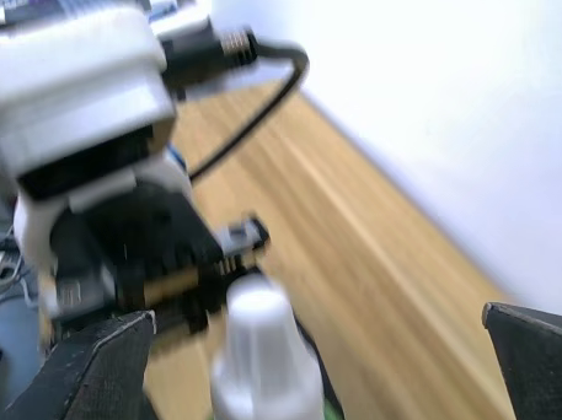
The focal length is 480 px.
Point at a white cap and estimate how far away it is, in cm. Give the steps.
Pixel: (268, 392)
Edges: (212, 375), (320, 375)
Apparent span = 320 - 212 = 108 px
Actual span ≈ 2.4 cm
Depth = focal length · actual span / apparent span = 480 · 2.4 / 108 = 10.7 cm
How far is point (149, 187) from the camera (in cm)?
16.3
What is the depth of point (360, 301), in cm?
31.0
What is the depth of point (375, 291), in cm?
31.5
